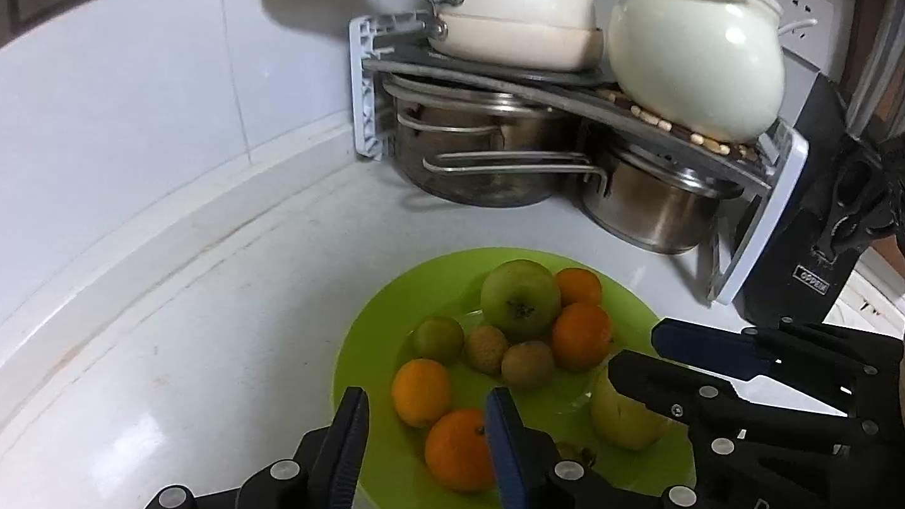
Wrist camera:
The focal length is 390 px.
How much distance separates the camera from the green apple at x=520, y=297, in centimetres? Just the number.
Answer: 22
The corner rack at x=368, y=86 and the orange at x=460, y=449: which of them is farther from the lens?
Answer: corner rack
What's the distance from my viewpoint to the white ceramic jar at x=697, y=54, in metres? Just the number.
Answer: 0.17
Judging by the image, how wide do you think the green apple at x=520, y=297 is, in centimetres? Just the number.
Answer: 5
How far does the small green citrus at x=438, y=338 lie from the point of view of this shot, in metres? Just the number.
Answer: 0.22
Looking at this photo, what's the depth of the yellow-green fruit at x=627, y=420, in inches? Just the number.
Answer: 7
